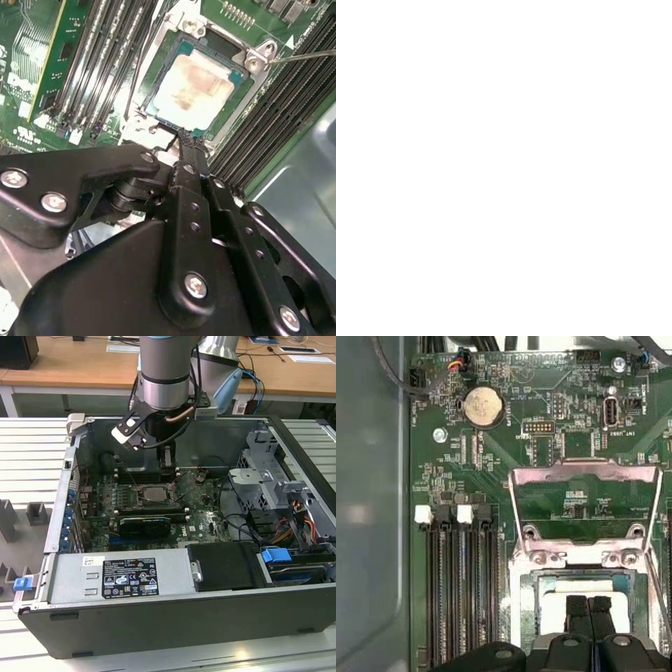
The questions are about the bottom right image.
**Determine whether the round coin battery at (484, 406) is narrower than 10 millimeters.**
no

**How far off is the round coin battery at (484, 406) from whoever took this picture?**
Somewhere near 209 millimeters.

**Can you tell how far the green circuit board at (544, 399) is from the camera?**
It's 215 millimeters away.

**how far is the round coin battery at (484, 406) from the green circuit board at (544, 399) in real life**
Looks like 32 millimeters.

